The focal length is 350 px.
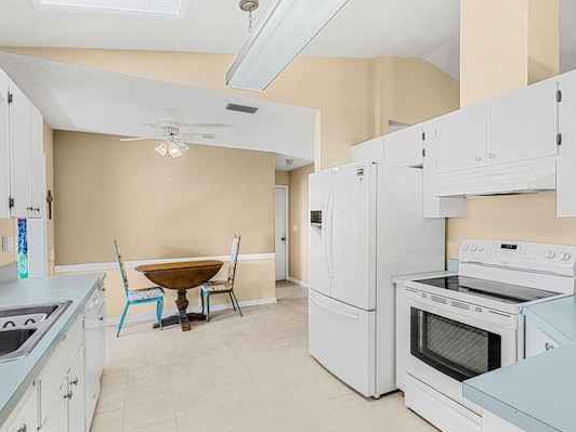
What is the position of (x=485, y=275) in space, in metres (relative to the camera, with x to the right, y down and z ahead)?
(1.43, 0.43, 2.46)

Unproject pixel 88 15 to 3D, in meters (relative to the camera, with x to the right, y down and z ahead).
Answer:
(-1.23, -1.24, 2.27)

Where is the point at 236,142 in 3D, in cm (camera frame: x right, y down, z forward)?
(-71, -102, 498)

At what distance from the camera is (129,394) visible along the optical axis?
2.87 m

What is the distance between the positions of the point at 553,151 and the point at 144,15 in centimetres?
258

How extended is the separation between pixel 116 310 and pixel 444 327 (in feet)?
13.8

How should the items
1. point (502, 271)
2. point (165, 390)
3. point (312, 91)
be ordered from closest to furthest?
point (502, 271) < point (165, 390) < point (312, 91)

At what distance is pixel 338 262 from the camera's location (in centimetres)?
292

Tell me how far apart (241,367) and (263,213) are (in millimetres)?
2831

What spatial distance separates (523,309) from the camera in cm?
174

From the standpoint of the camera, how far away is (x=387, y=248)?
268cm

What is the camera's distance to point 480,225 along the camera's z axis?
262 cm

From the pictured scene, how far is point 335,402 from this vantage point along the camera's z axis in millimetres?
2611

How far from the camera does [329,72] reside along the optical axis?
3.57 m

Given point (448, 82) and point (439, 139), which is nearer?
point (439, 139)

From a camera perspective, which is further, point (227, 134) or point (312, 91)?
point (227, 134)

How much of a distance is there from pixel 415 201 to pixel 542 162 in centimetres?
101

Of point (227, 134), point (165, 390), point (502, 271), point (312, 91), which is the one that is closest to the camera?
point (502, 271)

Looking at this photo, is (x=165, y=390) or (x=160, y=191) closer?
(x=165, y=390)

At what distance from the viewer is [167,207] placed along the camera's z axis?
16.8 ft

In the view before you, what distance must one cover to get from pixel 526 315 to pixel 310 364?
2059mm

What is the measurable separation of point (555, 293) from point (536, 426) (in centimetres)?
159

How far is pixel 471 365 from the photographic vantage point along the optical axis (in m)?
1.99
